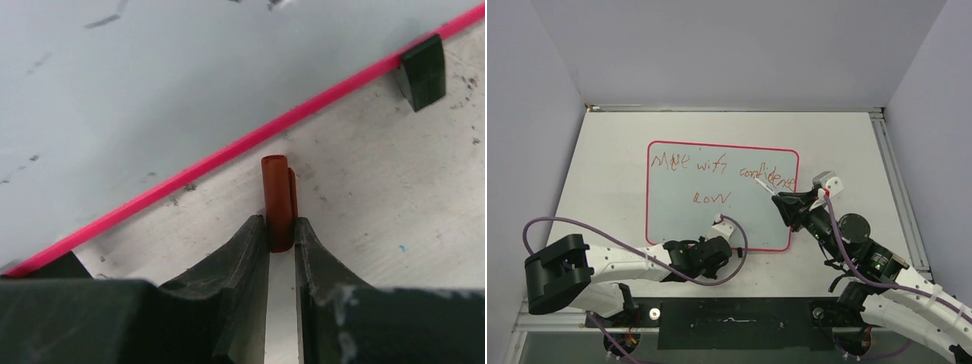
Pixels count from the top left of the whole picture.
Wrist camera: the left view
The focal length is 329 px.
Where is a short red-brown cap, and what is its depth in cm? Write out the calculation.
Pixel: (276, 186)
Edges: (277, 155), (284, 251)
Size in pixels = √((284 - 277)² + (251 - 155)²) = 96 px
Actual size ≈ 4.1 cm
Distance from the camera = focal length × actual size / size in pixels = 329 × 4.1 / 96 = 14.1 cm
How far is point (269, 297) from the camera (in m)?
0.162
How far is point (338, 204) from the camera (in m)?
0.150
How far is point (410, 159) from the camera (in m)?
0.146
